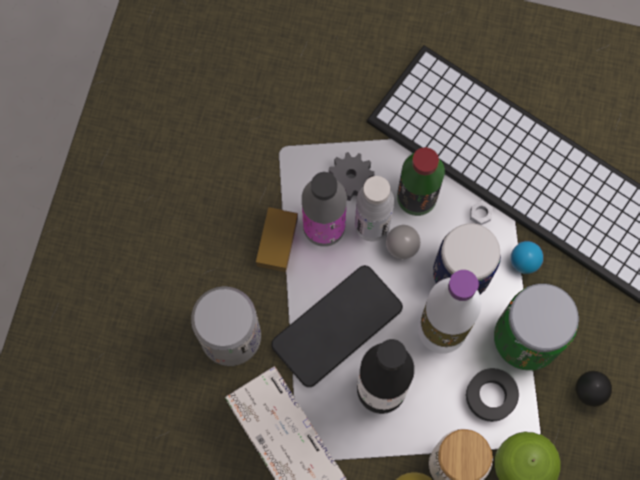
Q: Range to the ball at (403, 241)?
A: The camera is 1.42 m from the ball at (403, 241).
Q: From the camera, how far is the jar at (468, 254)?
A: 1.36 m, roughly.
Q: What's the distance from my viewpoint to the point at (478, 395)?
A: The point at (478, 395) sits about 1.39 m away.
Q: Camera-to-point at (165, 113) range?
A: Roughly 1.52 m from the viewpoint.
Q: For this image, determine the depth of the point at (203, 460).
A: About 1.39 m.
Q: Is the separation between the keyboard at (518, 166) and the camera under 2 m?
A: yes
